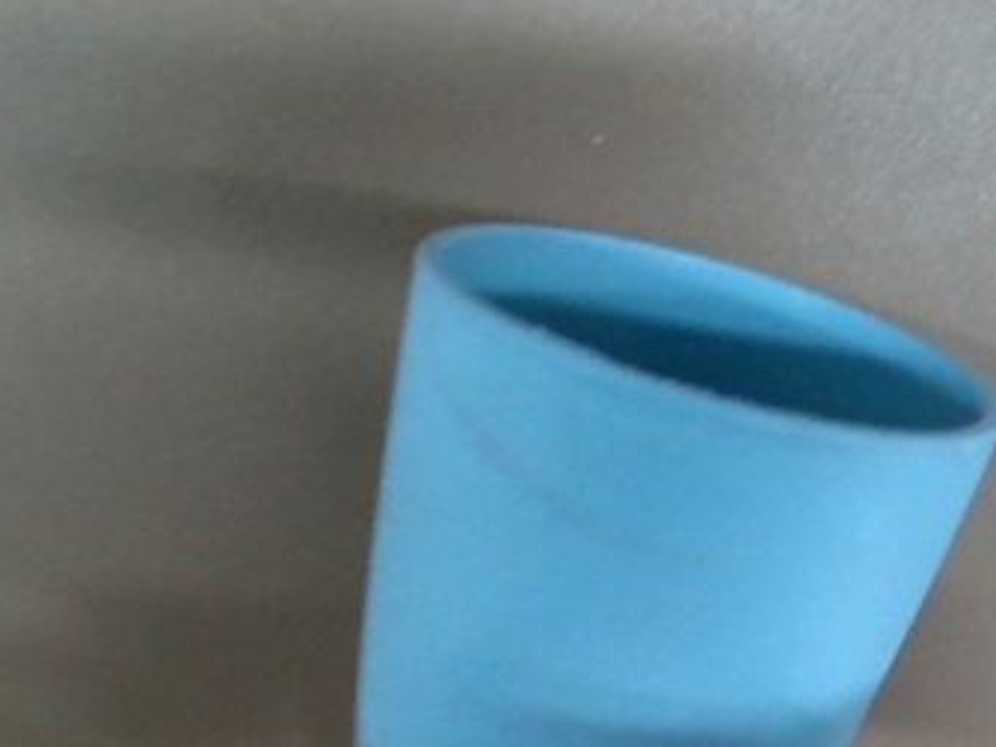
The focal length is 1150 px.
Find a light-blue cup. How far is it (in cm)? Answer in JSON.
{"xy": [680, 484], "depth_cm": 11.7}
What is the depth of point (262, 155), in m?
0.18
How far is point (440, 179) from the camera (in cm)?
18.2
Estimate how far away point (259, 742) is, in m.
0.21
